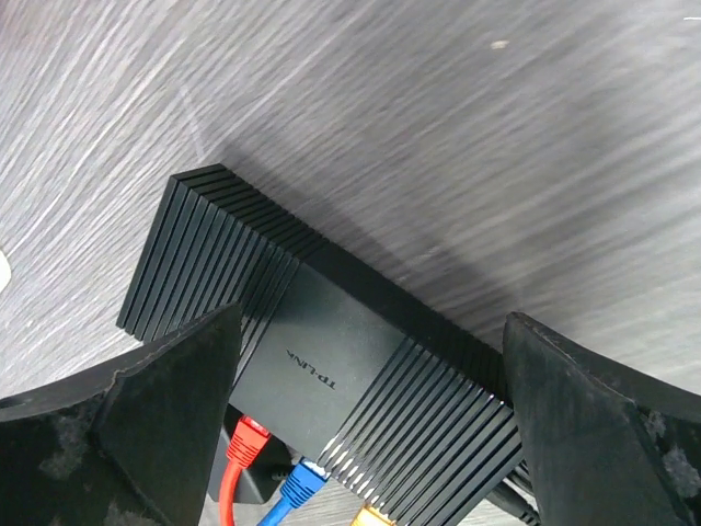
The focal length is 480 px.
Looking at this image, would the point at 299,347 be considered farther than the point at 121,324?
No

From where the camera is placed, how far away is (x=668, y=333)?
13.5 centimetres

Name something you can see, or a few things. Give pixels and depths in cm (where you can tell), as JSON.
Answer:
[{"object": "black ribbed switch", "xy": [348, 351], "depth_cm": 14.7}, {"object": "yellow plug", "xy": [375, 515]}, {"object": "blue plug", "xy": [306, 482], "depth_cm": 17.9}, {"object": "red plug", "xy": [248, 436], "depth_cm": 17.8}]

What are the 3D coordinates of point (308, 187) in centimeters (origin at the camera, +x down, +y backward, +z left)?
(-2.6, -16.4, 1.4)

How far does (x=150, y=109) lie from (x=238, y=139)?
0.038 m

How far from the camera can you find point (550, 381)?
104 millimetres

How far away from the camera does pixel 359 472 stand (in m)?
0.157

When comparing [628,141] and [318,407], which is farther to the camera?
[318,407]

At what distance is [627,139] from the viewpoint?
0.120 m

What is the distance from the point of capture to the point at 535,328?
0.121 m

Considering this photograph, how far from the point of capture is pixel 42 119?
202mm

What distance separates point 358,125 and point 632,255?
90 mm

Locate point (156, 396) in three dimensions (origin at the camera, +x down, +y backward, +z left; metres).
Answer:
(0.027, -0.097, 0.039)

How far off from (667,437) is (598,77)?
3.65 inches

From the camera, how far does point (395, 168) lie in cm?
14.9

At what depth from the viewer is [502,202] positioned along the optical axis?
0.458 feet

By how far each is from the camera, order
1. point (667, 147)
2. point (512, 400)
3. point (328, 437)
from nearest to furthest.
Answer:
point (667, 147) → point (512, 400) → point (328, 437)

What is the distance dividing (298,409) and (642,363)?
0.111 metres
